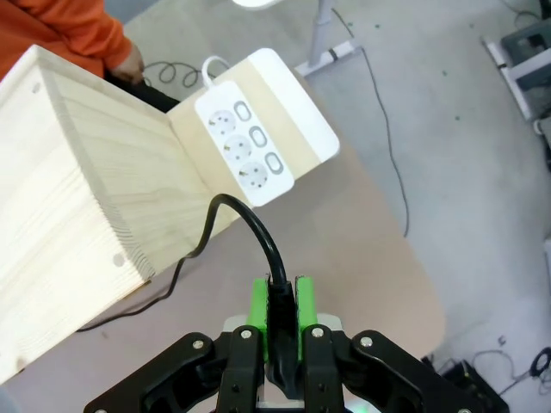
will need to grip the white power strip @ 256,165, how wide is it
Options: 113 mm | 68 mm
68 mm

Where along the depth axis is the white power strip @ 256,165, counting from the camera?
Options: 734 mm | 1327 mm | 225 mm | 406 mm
406 mm

